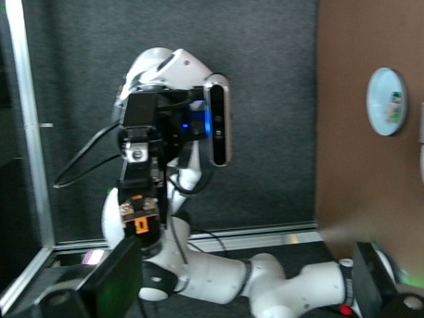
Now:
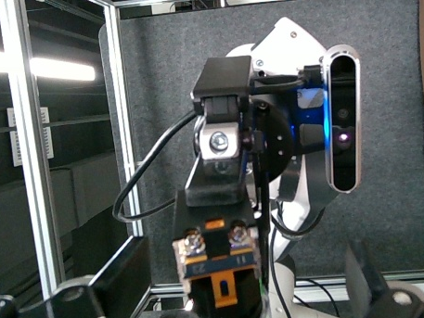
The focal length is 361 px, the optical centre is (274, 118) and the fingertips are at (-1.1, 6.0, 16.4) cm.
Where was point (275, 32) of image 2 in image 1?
[174, 61]
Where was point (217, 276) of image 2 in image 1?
[138, 220]
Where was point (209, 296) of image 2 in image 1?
[133, 228]
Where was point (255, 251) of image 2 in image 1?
[156, 208]
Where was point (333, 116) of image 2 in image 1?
[212, 119]
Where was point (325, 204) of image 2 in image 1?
[212, 171]
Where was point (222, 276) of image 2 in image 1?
[140, 219]
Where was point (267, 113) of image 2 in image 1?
[167, 121]
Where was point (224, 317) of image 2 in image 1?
[141, 238]
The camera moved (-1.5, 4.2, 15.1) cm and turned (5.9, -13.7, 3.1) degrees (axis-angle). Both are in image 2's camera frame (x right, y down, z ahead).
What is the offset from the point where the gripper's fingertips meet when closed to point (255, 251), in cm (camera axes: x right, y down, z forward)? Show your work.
In image 1: (156, 208)
Lens distortion: too large to triangulate
Depth ≈ 15.3 cm
Right of the camera = (x − centre x) × depth / focal length = (255 − 274) × 15.3 / 361 = -0.8 cm
Down from the camera = (y − centre y) × depth / focal length = (251 − 118) × 15.3 / 361 = 5.6 cm
Offset = (right, down, depth) − fingertips = (-0.8, 5.6, 15.3) − (-1.1, 6.0, 16.4) = (0.3, -0.4, -1.1) cm
Is that point where the fingertips would close? yes
